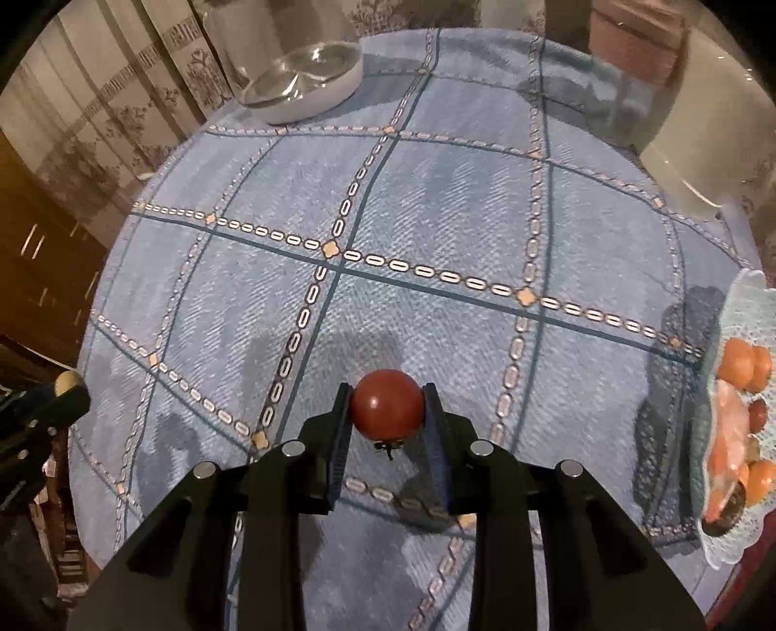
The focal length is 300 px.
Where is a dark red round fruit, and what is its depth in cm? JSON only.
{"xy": [386, 402], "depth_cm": 10.2}
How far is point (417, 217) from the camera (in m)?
0.19
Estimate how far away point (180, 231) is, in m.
0.22
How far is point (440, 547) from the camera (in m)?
0.12
